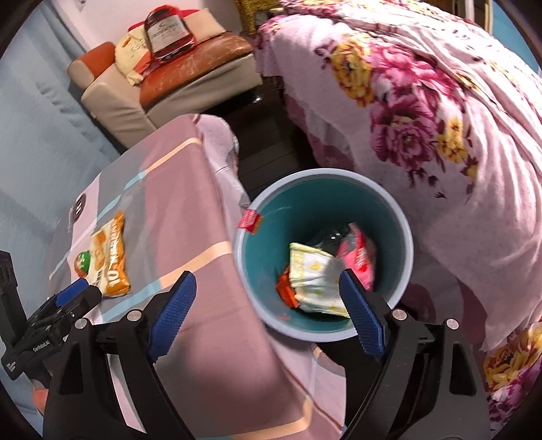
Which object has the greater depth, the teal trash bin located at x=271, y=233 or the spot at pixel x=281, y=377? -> teal trash bin located at x=271, y=233
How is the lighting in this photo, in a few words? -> Bright enough to see clearly
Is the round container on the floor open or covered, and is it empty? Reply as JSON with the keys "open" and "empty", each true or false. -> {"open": true, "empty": false}
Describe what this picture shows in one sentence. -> A black gripper reaches in over a teal bin holding a few wrappers, which stands between a surface covered with a striped cloth and a pink floral fabric, with bags in the background.
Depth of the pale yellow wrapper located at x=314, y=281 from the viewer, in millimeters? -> 328
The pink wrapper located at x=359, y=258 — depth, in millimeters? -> 281
